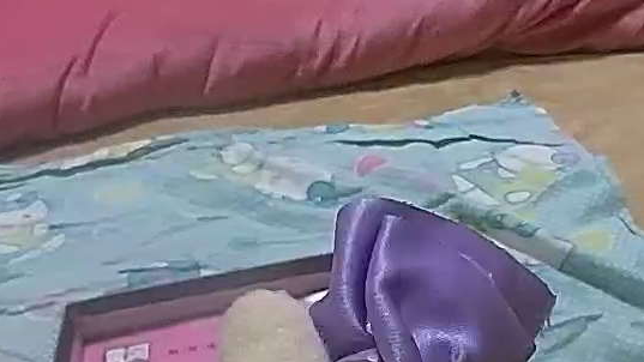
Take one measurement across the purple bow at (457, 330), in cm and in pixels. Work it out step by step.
Real size: about 3.7 cm
Opposite edges: (326, 293), (532, 352)
Size in the image = sqrt((532 - 326)^2 + (352 - 293)^2) = 214 px
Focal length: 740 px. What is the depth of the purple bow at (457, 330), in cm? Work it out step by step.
Distance = focal length * real size / size in the image = 740 * 3.7 / 214 = 12.8 cm
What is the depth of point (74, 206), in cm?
59.5
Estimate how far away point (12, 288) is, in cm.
52.0
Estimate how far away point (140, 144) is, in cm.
64.2
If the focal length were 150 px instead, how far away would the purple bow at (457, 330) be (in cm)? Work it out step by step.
Distance = focal length * real size / size in the image = 150 * 3.7 / 214 = 2.6 cm
